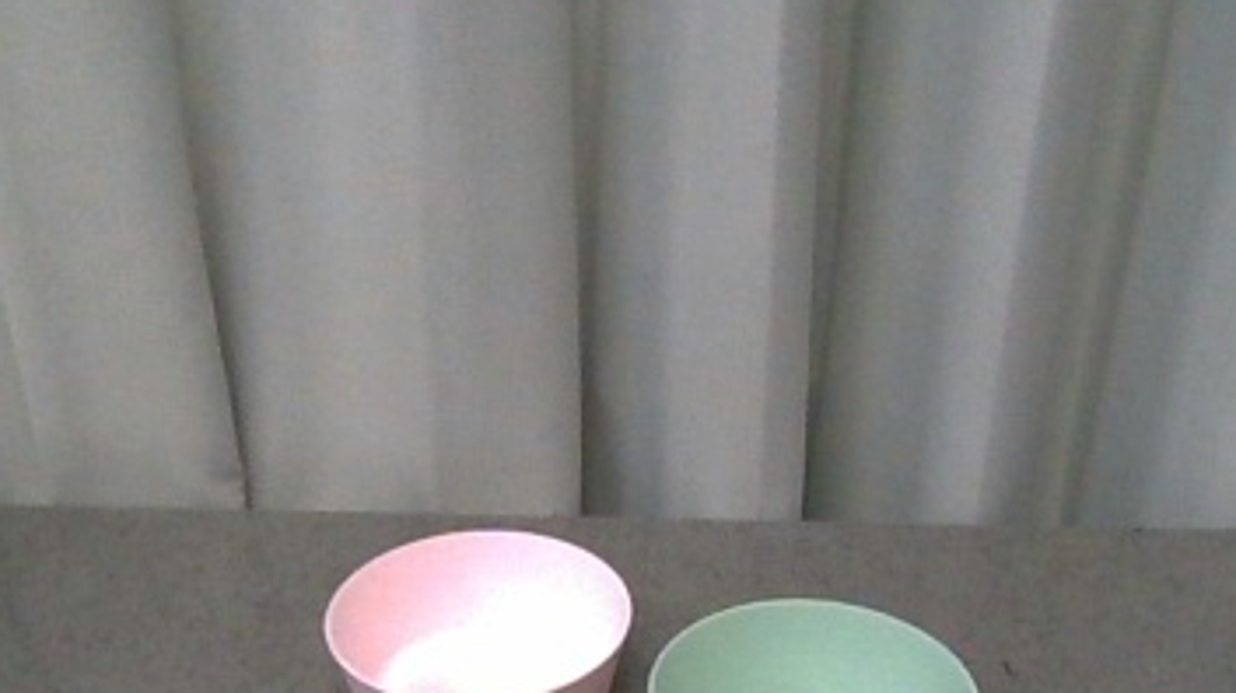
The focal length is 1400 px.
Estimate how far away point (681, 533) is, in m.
0.694
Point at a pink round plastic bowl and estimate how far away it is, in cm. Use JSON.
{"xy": [477, 638], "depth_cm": 60.1}
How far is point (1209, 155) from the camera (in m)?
0.644
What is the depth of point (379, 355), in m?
0.671
